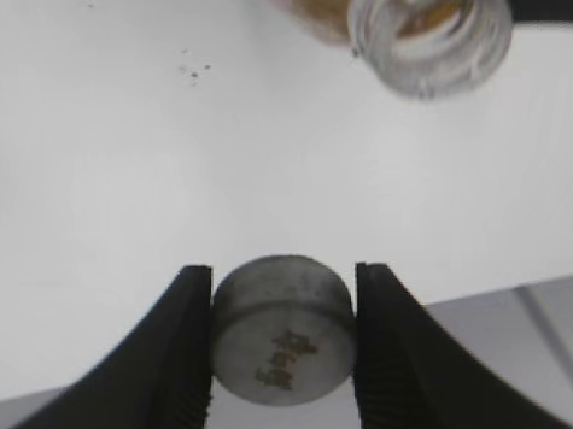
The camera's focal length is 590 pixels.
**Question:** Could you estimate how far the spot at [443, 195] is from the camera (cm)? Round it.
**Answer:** Roughly 44 centimeters.

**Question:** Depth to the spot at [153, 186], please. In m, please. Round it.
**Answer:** 0.39 meters, roughly.

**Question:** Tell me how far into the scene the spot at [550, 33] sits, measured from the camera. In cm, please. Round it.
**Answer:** Its depth is about 36 centimeters.

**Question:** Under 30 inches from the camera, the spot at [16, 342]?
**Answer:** yes

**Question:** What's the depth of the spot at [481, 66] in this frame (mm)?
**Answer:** It's roughly 109 millimeters from the lens.

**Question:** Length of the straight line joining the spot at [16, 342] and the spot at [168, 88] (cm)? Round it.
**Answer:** 26 centimeters or so.

